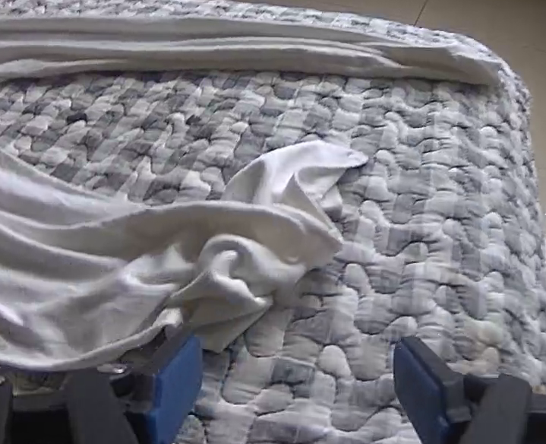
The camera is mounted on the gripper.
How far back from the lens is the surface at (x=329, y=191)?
31.2 cm.

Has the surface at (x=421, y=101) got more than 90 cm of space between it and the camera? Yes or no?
No.

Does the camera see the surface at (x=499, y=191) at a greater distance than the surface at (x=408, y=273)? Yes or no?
Yes.

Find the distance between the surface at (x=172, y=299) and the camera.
25.4 cm.

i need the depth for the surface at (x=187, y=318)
24.7 cm.

